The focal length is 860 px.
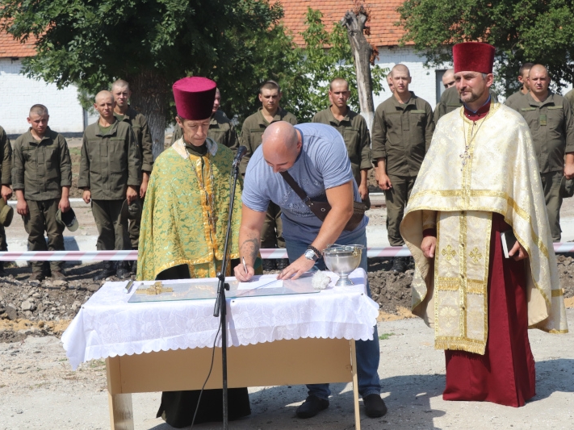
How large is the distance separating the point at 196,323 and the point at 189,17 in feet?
36.7

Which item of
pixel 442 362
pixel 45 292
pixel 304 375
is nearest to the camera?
pixel 304 375

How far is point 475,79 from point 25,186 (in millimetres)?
6745

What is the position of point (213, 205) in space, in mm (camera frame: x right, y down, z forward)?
(-497, -66, 5792)

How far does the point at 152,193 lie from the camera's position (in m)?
5.72

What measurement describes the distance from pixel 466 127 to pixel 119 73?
36.0 ft

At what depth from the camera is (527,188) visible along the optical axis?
225 inches

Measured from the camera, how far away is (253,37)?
1799 cm

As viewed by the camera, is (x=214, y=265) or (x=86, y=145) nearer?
(x=214, y=265)

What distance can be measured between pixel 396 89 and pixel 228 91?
7.53 metres

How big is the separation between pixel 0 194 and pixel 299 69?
9.10 metres

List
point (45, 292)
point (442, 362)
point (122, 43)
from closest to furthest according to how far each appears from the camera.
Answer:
point (442, 362)
point (45, 292)
point (122, 43)

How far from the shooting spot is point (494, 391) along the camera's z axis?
228 inches

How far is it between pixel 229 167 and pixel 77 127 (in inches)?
1111

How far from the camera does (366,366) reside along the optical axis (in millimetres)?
5708

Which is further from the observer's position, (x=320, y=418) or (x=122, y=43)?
(x=122, y=43)

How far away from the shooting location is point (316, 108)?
18528 mm

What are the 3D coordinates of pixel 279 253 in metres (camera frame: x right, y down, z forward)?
(-0.08, 0.43, 9.60)

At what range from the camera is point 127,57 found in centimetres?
1538

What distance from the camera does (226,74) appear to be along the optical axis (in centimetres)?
1680

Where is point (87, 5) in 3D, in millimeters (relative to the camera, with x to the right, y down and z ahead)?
(-3420, -3600, 14693)

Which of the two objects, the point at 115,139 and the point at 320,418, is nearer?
the point at 320,418

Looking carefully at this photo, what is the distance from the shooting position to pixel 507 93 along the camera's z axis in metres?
21.3
